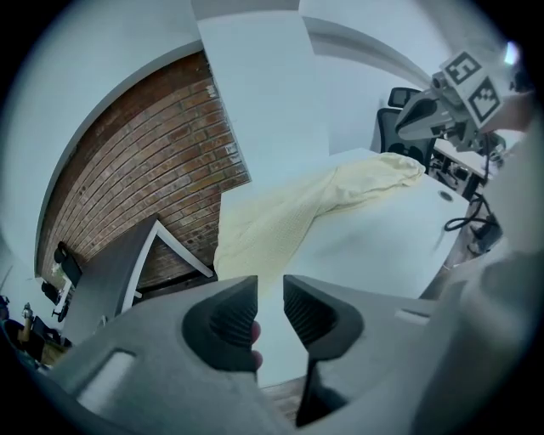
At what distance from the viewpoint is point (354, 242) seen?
8.75 inches

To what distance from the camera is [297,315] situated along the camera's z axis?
86 mm

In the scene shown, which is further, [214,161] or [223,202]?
[214,161]

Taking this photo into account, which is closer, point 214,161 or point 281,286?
point 281,286

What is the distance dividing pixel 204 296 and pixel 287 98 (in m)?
0.608

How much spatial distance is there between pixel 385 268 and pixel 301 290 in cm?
19.9

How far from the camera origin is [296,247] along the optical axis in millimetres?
251

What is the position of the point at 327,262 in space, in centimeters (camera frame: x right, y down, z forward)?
(10.1, 8.7, 21.0)

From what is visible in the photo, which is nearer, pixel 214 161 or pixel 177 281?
pixel 214 161

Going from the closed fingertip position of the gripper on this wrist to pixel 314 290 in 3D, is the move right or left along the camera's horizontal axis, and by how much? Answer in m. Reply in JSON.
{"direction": "right", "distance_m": 0.022}

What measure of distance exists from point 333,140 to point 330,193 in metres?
0.640

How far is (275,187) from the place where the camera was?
46.2cm

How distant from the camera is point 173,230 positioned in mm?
763

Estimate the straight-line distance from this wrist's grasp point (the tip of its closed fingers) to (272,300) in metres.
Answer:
0.114

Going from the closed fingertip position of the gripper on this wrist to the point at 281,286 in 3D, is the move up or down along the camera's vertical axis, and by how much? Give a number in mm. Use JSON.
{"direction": "down", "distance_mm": 69}

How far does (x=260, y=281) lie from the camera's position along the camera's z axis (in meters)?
0.213

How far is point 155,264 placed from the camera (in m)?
0.864

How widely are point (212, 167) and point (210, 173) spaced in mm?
36

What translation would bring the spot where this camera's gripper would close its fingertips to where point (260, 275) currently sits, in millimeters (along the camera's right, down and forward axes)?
(-27, 60, 112)

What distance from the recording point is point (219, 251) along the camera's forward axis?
0.943ft

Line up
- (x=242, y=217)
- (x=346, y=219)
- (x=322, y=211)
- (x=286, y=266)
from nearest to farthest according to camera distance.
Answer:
(x=286, y=266), (x=346, y=219), (x=322, y=211), (x=242, y=217)

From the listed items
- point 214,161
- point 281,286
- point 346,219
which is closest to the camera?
point 281,286

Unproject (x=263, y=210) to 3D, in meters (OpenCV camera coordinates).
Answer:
(-0.020, -0.012, 0.371)

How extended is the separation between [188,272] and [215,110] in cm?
129.4

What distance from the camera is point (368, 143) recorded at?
831 mm

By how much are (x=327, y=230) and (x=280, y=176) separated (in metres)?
0.342

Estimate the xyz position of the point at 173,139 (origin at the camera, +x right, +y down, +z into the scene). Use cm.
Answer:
(-48.3, -37.2, 49.4)
